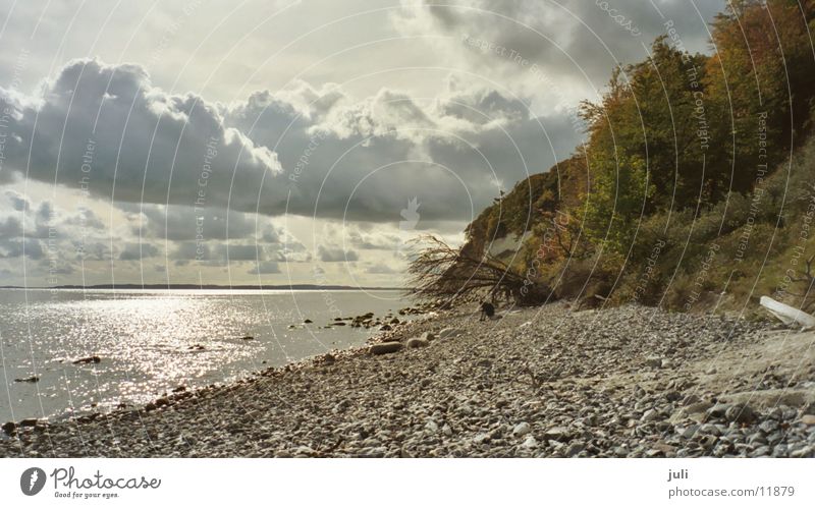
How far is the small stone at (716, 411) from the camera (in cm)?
876.6
